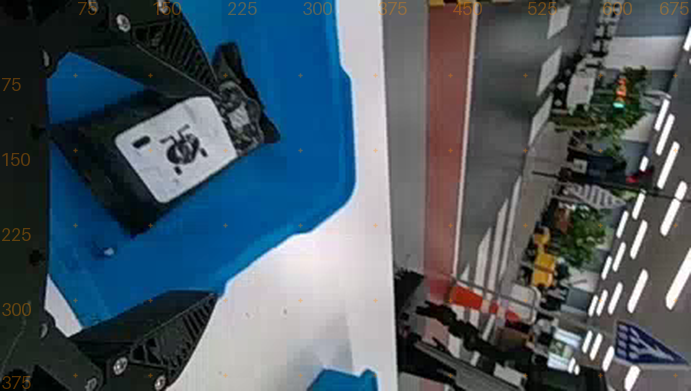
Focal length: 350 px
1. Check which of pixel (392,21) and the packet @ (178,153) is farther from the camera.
Pixel (392,21).
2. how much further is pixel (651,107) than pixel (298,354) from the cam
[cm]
917.1 cm.
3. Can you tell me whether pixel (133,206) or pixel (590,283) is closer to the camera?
Pixel (133,206).
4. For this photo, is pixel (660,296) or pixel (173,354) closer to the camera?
Pixel (173,354).
